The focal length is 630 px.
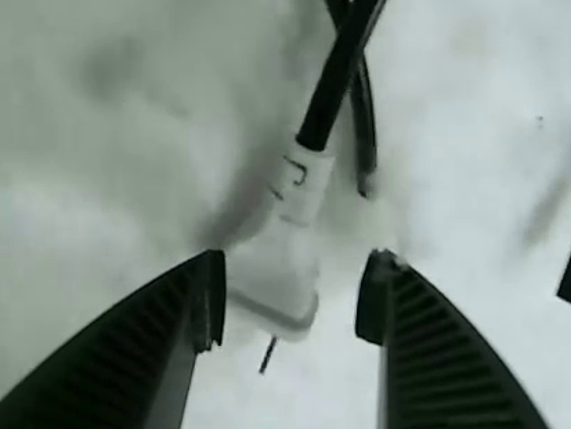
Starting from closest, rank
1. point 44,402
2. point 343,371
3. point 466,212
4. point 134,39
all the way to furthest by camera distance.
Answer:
point 44,402 < point 134,39 < point 466,212 < point 343,371

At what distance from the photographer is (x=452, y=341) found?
4.05 inches

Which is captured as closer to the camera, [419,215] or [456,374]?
[456,374]

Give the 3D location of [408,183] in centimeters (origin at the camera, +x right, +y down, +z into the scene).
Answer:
(2.4, -0.6, 12.5)

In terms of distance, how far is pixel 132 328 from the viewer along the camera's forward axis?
10.6cm

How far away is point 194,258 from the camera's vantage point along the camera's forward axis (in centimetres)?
12.8

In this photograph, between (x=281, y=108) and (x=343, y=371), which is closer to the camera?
(x=281, y=108)

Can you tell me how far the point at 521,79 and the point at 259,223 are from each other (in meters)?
0.055

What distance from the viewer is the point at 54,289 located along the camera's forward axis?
0.139 meters

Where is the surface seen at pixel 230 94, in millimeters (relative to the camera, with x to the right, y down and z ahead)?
(-10, -22, 115)

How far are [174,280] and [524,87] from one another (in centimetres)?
7.3

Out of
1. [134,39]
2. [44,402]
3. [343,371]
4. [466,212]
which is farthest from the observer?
[343,371]

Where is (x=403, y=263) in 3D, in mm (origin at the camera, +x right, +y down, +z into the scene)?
(23, 10, 125)

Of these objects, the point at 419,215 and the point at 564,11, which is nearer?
the point at 564,11

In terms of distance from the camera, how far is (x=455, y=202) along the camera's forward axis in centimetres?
12.8

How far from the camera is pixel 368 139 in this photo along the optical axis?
0.388 feet

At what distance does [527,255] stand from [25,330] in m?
0.112

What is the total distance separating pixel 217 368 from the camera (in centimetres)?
15.2

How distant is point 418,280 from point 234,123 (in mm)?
45

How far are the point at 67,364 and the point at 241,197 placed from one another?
0.047m

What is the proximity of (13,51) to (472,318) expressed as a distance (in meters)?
0.110

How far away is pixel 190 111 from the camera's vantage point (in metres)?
0.116

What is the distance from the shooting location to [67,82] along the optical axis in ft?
0.370
